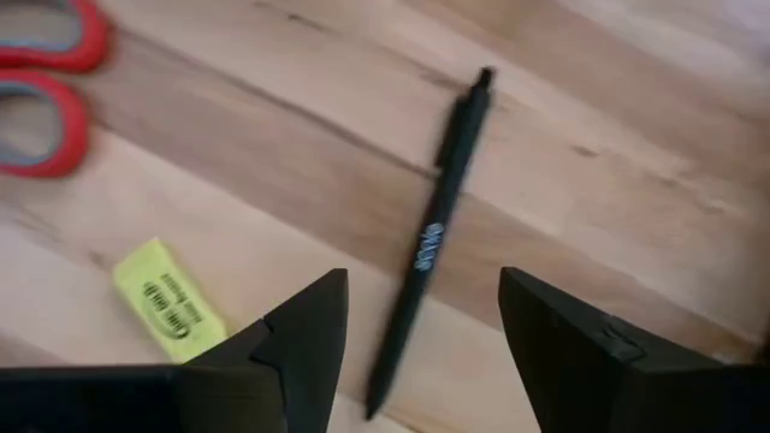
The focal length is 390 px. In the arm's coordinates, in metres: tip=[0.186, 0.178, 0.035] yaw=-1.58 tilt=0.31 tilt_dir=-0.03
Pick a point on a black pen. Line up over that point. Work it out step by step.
Black pen: at (428, 241)
Going straight down, the gripper lands at: (418, 259)
Gap right in the picture ≈ 0.004 m
Gap up in the picture ≈ 0.007 m
Picture right, in the arm's axes = (cos(yaw), sin(yaw)) = (cos(-1.58), sin(-1.58)) = (-0.009, -1.000)
Picture up, in the arm's axes = (-sin(yaw), cos(yaw)) = (1.000, -0.009)
Move = gap right * picture right + gap up * picture up = 0.004 * (-0.009, -1.000) + 0.007 * (1.000, -0.009) = (0.007, -0.004) m
New position = tip + move = (0.186, 0.178) + (0.007, -0.004) = (0.193, 0.174) m
Distance to move = sqrt(0.007^2 + (-0.004)^2) = 0.008 m
Already lined up (within 0.02 m)? 0.008 < 0.02, so yes
